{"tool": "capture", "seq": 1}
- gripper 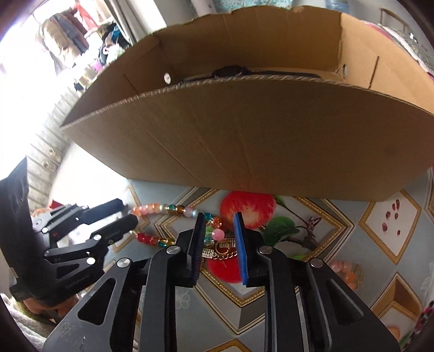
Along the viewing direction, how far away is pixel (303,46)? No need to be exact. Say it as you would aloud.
six inches
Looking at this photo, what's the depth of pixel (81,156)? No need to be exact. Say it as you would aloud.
nine inches
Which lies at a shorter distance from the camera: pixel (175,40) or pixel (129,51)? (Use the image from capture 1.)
pixel (129,51)
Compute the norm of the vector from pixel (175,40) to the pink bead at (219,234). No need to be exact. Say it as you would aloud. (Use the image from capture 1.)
ten inches
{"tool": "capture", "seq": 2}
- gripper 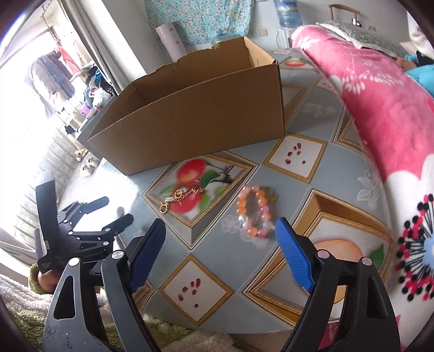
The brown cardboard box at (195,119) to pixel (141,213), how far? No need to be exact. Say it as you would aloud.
six inches
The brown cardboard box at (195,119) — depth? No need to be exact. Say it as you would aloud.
seven inches
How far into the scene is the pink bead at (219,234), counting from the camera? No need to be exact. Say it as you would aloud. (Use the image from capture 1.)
four inches
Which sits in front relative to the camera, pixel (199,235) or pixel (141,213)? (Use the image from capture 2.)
pixel (199,235)
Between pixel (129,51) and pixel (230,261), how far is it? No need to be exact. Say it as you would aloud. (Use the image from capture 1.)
ten inches
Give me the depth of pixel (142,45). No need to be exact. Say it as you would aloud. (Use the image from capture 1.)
six inches
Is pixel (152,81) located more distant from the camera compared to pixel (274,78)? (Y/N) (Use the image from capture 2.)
Y
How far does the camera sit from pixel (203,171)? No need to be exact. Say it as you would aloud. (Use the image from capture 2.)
nine inches
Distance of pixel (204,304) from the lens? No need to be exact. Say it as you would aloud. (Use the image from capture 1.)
four inches
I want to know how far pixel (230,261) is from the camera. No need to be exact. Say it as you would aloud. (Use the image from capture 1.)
four inches
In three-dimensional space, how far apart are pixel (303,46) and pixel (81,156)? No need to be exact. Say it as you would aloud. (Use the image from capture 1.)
sixteen inches
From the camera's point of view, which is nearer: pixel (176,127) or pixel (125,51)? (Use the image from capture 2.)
pixel (176,127)
